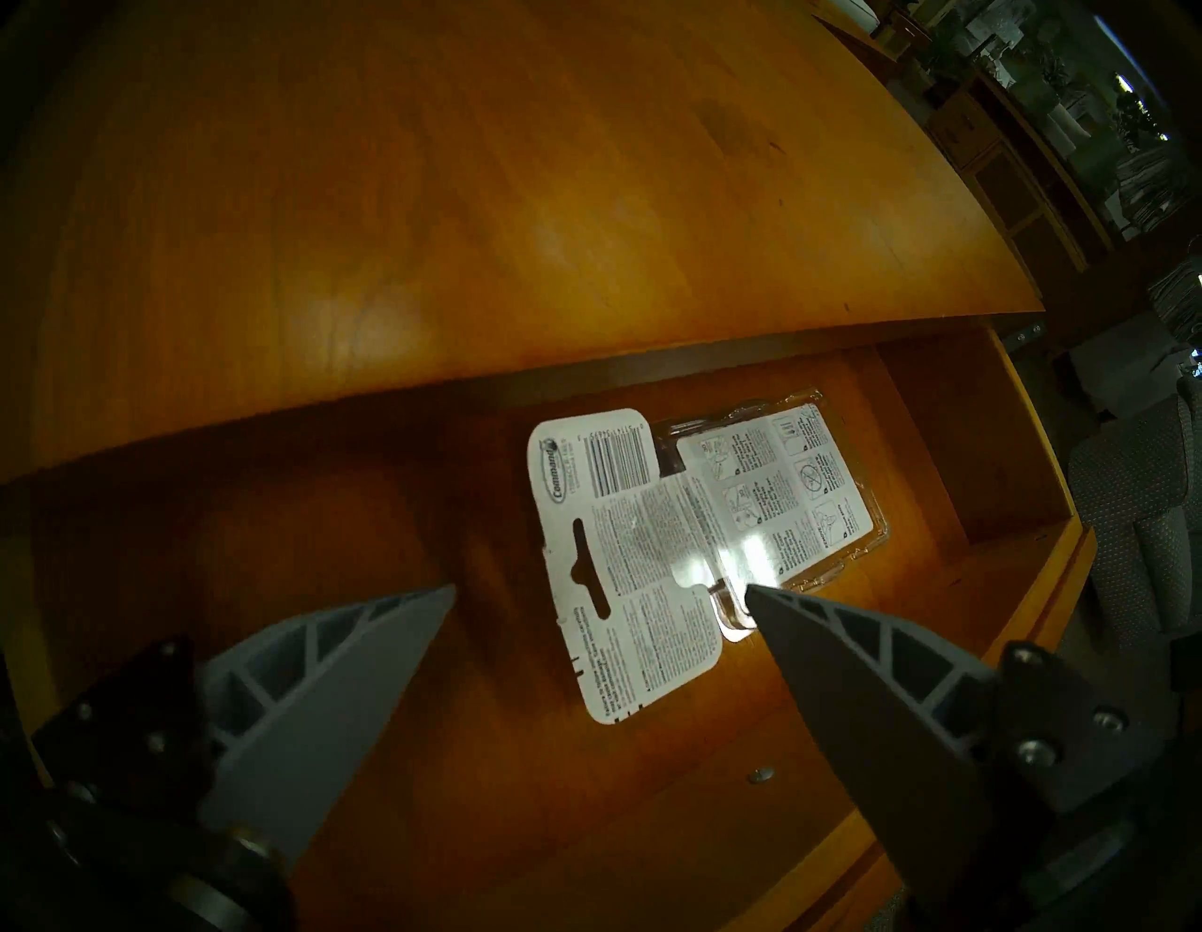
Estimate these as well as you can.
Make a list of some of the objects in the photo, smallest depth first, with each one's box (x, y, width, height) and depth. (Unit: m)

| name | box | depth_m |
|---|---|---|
| wooden cabinet | [0, 0, 1091, 932] | 0.070 |
| wooden drawer | [3, 322, 1079, 610] | 0.140 |
| white blister package | [528, 409, 195, 314] | 0.158 |
| white blister package | [677, 402, 202, 210] | 0.195 |
| wooden drawer | [927, 90, 74, 80] | 2.016 |

